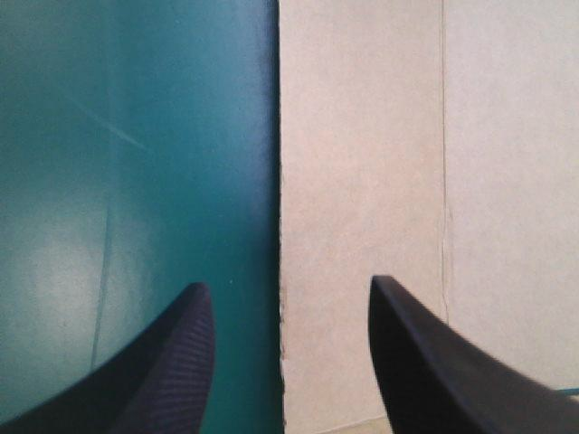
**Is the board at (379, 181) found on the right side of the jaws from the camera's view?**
yes

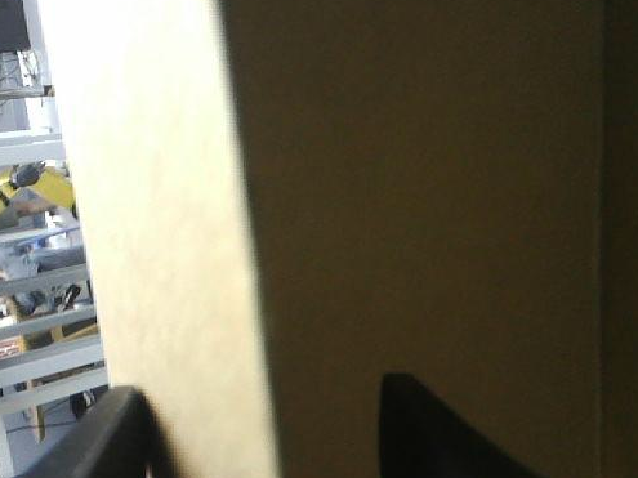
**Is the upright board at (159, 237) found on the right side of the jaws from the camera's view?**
no

